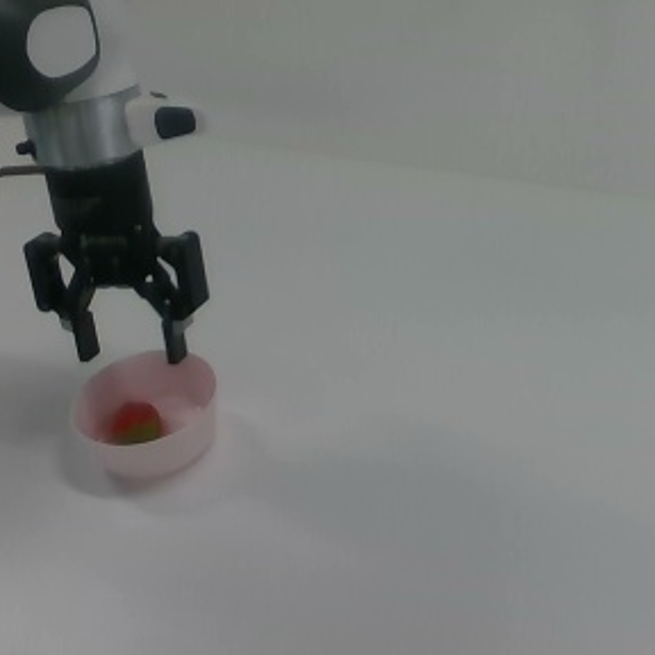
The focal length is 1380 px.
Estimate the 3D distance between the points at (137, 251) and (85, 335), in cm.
10.0
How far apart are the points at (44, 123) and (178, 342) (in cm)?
19.9
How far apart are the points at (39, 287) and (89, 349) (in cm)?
6.4
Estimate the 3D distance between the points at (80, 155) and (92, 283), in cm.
12.0
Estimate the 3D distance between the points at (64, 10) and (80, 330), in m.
0.285
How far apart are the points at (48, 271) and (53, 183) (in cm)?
9.5
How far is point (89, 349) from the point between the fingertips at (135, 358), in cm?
3.9
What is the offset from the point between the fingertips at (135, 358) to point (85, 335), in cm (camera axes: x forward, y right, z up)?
0.1, -4.0, 1.8
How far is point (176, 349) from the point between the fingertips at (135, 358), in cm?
4.6
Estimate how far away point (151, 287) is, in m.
1.058
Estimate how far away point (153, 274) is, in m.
1.083
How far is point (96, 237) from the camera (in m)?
1.060
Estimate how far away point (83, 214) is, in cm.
102.6
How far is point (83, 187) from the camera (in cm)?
101.8
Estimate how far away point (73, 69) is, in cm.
93.8
